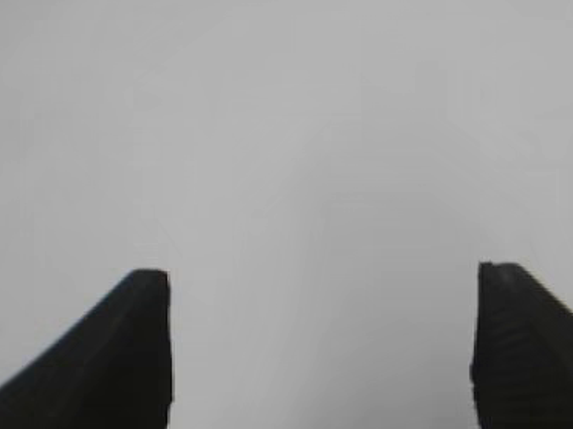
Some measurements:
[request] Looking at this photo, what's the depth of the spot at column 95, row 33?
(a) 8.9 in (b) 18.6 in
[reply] (b)
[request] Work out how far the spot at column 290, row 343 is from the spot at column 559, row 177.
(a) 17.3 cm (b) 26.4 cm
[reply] (a)
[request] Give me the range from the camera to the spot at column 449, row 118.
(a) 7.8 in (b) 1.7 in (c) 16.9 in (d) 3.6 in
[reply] (c)
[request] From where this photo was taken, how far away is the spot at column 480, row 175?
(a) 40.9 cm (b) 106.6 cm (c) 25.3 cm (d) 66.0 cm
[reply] (a)
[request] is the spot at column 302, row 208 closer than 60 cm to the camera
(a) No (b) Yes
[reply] (b)
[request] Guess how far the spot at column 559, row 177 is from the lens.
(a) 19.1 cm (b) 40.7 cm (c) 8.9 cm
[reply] (b)
